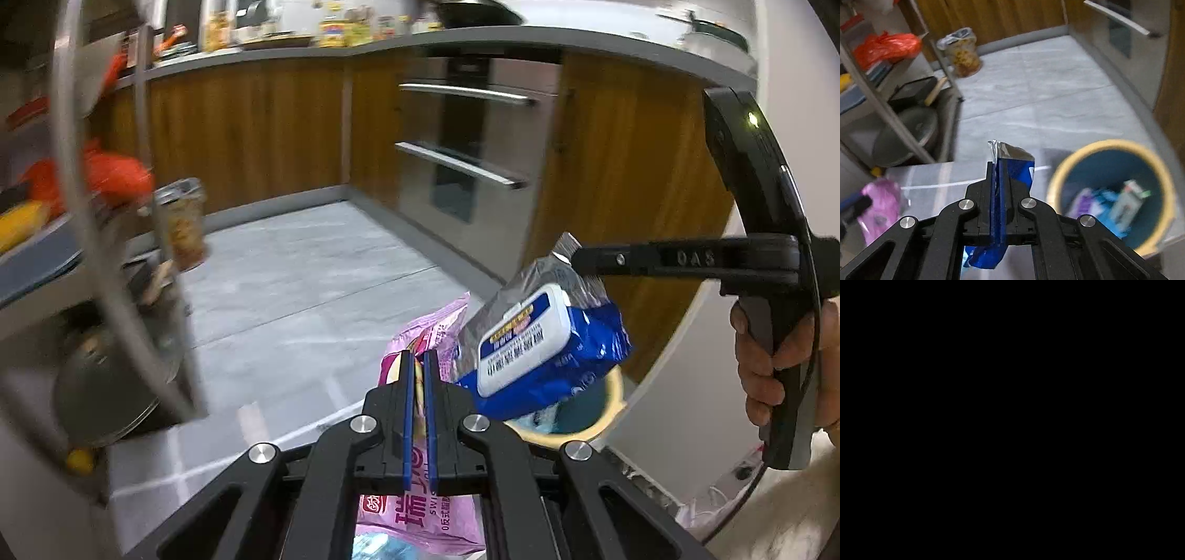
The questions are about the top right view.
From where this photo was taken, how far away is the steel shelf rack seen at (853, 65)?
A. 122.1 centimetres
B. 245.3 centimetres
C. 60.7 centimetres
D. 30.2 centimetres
D

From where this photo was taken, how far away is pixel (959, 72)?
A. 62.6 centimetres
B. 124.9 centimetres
B

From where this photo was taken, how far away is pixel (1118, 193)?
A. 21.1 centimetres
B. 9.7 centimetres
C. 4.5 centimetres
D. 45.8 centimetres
D

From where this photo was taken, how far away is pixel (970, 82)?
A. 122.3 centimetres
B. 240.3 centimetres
A

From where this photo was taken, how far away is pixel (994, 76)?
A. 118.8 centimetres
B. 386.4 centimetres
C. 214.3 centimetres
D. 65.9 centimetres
A

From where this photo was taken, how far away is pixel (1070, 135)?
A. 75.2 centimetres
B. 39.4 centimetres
A

